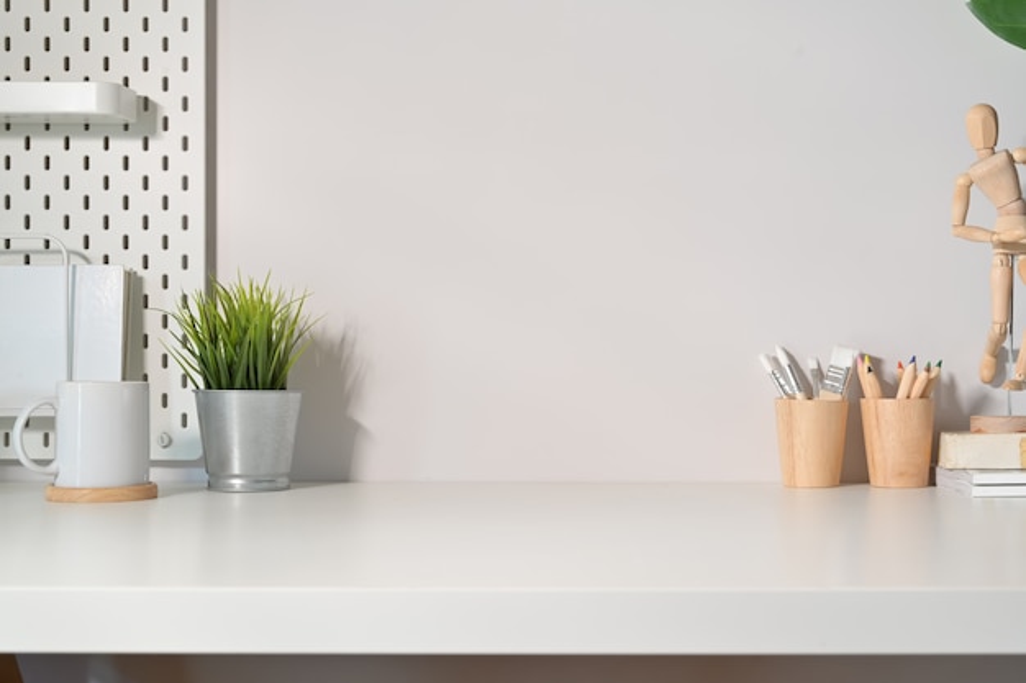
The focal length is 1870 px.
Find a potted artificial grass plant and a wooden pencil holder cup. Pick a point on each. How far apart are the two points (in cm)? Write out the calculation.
Potted artificial grass plant: pixel (243, 379), depth: about 177.9 cm
Wooden pencil holder cup: pixel (810, 441), depth: about 180.9 cm
Gap in the image plane: about 54.8 cm
Depth gap = 180.9 - 177.9 = 3.0 cm
Distance = sqrt(gap in the image plane^2 + depth gap^2) = sqrt(54.8^2 + 3.0^2) = 54.9 cm
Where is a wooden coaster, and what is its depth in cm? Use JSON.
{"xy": [102, 493], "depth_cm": 169.3}
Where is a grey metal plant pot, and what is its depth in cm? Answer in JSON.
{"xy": [248, 438], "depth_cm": 176.9}
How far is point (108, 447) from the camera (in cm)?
169.9
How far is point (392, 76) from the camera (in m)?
1.910
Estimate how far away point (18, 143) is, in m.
1.905
